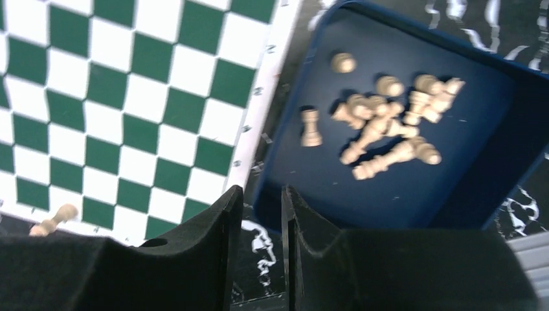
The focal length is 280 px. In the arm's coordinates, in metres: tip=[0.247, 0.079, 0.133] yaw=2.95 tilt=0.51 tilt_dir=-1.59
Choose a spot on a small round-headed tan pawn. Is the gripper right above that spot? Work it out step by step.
Small round-headed tan pawn: at (344, 63)
Where the gripper would land: (272, 147)
Gap right in the image ~ 0.053 m
Gap up in the image ~ 0.061 m
Image right, in the arm's axes = (cos(yaw), sin(yaw)) = (cos(2.95), sin(2.95)) = (-0.982, 0.190)
Image up, in the arm's axes = (-sin(yaw), cos(yaw)) = (-0.190, -0.982)
Move = gap right * image right + gap up * image up = 0.053 * (-0.982, 0.190) + 0.061 * (-0.190, -0.982) = (-0.064, -0.050) m
Target = tip + move = (0.247, 0.079) + (-0.064, -0.050) = (0.183, 0.029) m
Length of the move = sqrt((-0.064)**2 + (-0.050)**2) = 0.081 m
Lined up (within 0.02 m)? 0.081 >= 0.02, so no
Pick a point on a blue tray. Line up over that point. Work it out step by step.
Blue tray: at (489, 136)
Where the gripper would land: (272, 147)
Gap right in the image ~ 0.193 m
Gap up in the image ~ -0.001 m
Image right, in the arm's axes = (cos(yaw), sin(yaw)) = (cos(2.95), sin(2.95)) = (-0.982, 0.190)
Image up, in the arm's axes = (-sin(yaw), cos(yaw)) = (-0.190, -0.982)
Move = gap right * image right + gap up * image up = 0.193 * (-0.982, 0.190) + (-0.001) * (-0.190, -0.982) = (-0.189, 0.038) m
Target = tip + move = (0.247, 0.079) + (-0.189, 0.038) = (0.058, 0.117) m
Length of the move = sqrt((-0.189)**2 + 0.038**2) = 0.193 m
Already lined up (within 0.02 m)? 0.193 >= 0.02, so no
